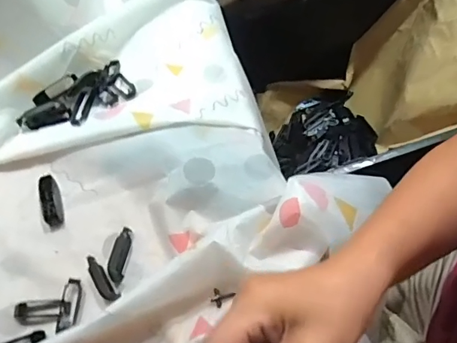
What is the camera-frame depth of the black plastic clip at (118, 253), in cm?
47.2
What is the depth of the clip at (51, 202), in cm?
49.5
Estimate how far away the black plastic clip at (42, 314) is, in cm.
46.0
